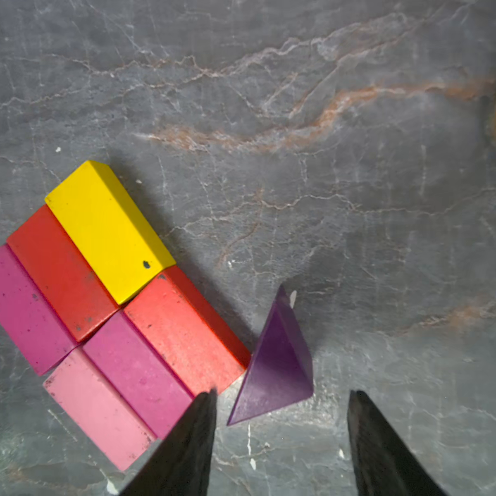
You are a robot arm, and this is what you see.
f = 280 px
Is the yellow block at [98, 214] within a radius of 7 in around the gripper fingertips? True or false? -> True
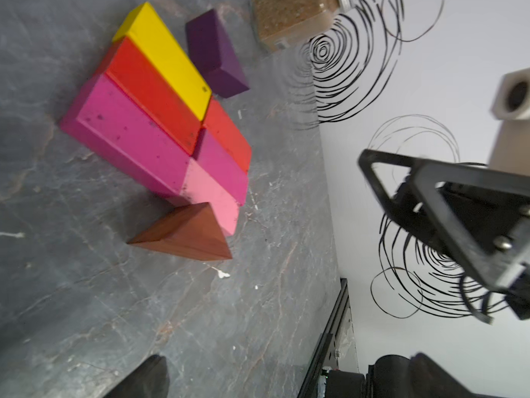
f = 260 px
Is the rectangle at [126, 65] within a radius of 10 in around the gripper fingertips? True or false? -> True
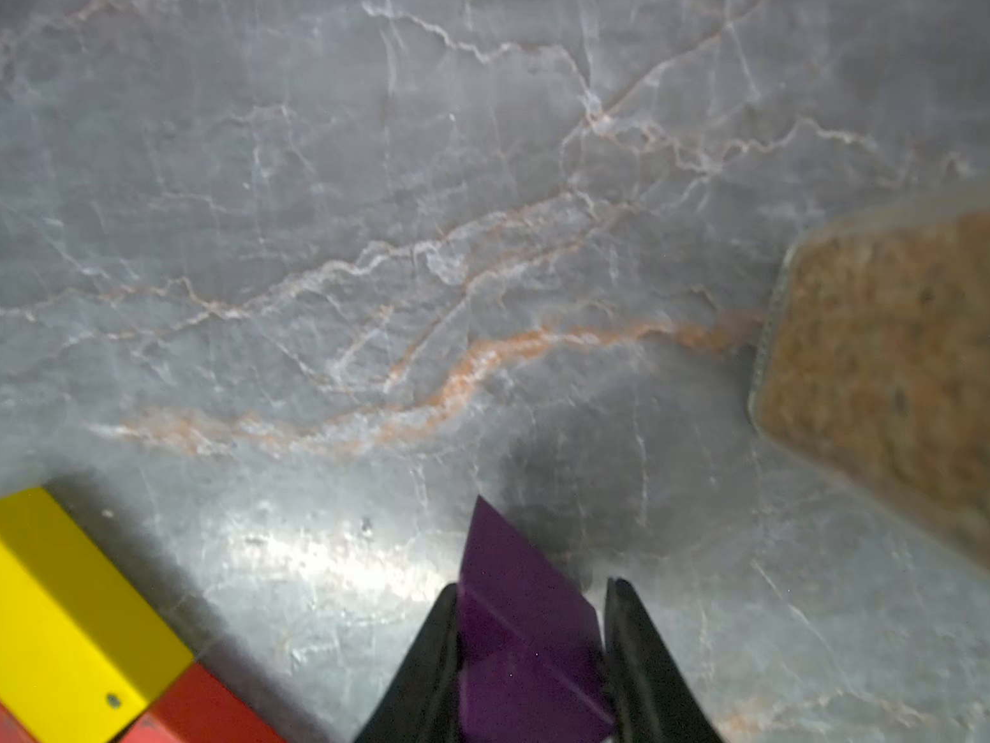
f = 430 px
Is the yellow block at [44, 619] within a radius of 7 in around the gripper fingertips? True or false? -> True
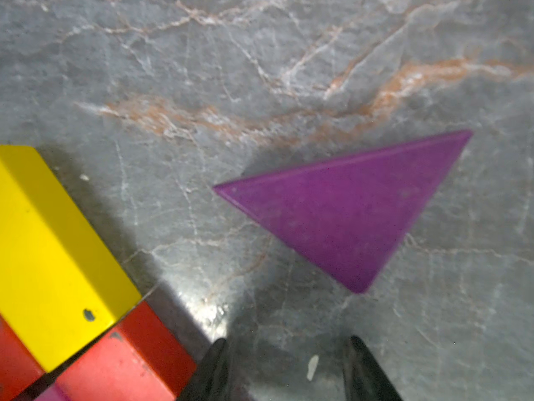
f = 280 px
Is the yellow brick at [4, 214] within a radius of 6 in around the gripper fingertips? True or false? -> True
